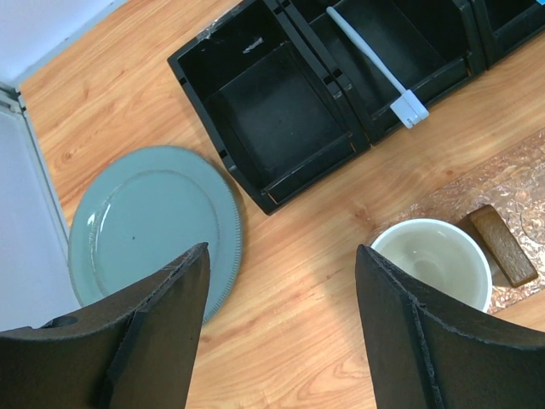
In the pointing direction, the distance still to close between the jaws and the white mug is 6.9cm.
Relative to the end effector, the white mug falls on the right.
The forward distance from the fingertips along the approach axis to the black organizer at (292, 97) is 26.9cm.
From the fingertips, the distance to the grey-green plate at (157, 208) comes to 31.3cm.
